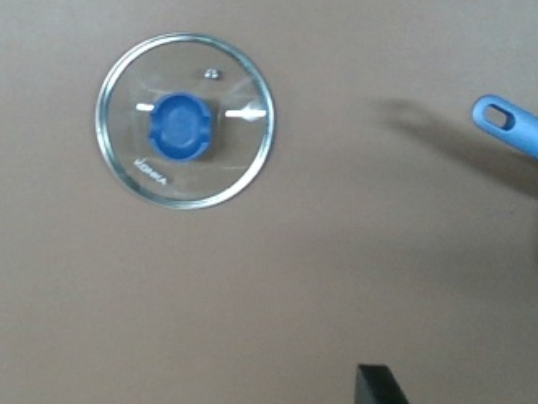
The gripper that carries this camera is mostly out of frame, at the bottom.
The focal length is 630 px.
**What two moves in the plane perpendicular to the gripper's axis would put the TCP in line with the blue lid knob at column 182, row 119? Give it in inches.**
Left by 0.6 inches and up by 2.6 inches.

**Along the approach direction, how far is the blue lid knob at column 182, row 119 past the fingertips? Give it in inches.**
About 15.9 inches.

